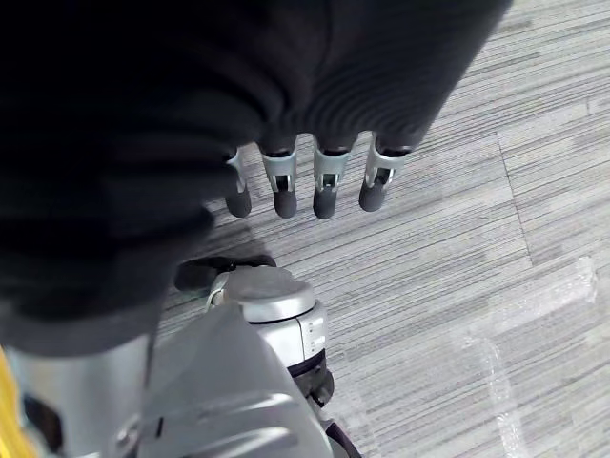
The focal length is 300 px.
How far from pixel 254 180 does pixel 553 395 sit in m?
0.811

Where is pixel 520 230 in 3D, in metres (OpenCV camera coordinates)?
(0.490, -0.026, 0.640)

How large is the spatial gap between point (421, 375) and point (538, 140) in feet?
1.815

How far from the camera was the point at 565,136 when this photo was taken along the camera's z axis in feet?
2.107

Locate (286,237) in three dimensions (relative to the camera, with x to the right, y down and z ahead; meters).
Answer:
(-0.008, -0.011, 0.574)

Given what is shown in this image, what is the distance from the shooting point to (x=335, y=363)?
1.994ft

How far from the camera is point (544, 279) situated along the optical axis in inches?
25.79

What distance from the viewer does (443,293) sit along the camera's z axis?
626mm

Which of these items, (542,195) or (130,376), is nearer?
(130,376)

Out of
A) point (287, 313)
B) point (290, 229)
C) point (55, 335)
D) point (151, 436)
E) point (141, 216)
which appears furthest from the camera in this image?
point (290, 229)

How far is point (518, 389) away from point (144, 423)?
0.782m

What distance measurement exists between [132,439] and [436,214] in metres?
0.621

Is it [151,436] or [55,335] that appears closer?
[55,335]

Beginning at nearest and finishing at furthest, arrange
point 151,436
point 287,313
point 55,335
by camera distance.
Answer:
point 55,335 < point 151,436 < point 287,313

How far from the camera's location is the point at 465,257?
0.627 metres

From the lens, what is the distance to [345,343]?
0.606 m

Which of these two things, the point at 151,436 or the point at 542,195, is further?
the point at 542,195

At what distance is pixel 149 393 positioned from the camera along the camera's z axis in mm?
220

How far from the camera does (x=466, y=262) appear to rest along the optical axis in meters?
0.628

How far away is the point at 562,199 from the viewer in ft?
2.134

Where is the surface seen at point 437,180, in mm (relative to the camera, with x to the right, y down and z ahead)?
(300, -126, 612)

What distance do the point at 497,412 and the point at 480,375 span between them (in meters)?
0.098

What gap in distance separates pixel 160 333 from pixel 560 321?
0.853 meters
